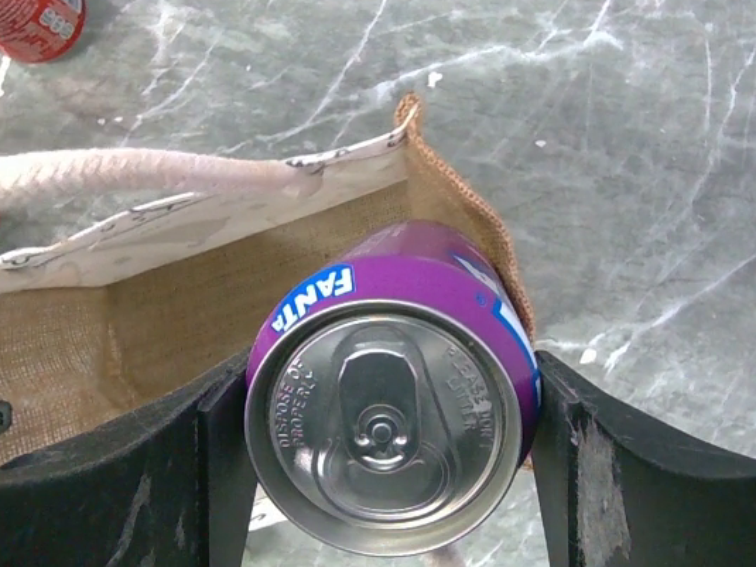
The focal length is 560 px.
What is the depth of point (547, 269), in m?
0.34
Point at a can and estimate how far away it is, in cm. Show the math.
Location: (393, 402)
Endpoints: (263, 488), (518, 318)
Size in pixels = sqrt((518 - 263)^2 + (488 - 318)^2) = 306 px
Physical size: about 6.4 cm
Distance from the camera = focal length * physical size / size in pixels = 560 * 6.4 / 306 = 11.7 cm
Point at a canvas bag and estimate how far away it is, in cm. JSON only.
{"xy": [82, 330], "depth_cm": 29.7}
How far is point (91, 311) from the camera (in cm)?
30.6
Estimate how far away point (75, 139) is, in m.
0.34
